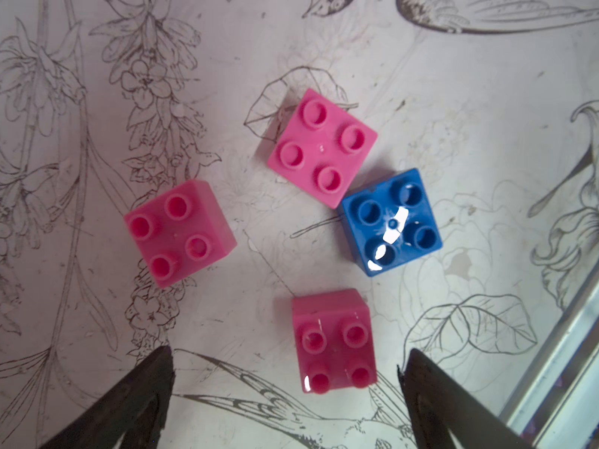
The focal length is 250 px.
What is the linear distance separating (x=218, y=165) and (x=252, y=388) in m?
0.104

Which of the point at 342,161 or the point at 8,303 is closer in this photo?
the point at 342,161

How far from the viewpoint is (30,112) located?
0.356ft

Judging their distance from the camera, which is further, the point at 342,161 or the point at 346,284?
the point at 346,284

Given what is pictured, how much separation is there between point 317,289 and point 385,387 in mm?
59

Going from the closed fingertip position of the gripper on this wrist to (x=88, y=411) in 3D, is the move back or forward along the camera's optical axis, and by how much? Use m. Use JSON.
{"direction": "back", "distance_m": 0.032}

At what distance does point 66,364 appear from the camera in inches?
4.80

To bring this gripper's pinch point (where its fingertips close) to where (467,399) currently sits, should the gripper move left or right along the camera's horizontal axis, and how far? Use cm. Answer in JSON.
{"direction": "right", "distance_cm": 4.9}

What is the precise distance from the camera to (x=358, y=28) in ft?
0.361

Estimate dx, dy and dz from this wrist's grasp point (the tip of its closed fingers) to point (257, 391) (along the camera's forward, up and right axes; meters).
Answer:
(0.031, -0.029, -0.018)

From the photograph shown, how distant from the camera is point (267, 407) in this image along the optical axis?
12.8 centimetres

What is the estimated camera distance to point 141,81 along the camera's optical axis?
0.357 feet

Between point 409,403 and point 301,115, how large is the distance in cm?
11.0

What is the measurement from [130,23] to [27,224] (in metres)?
0.099

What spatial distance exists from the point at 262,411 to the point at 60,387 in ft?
0.335

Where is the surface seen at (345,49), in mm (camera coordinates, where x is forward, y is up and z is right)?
(111, 72, 20)

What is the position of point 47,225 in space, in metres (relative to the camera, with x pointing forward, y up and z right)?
(0.114, 0.000, -0.119)

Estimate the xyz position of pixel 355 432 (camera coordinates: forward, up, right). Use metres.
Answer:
(0.131, -0.099, 0.028)

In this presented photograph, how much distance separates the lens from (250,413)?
0.420 ft

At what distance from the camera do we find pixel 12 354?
12.1 cm

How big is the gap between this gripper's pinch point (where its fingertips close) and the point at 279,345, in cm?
3.0

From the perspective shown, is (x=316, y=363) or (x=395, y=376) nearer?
(x=316, y=363)

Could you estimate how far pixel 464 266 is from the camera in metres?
0.123

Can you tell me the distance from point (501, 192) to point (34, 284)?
0.739 ft

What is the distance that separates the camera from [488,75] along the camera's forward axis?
11.4 cm
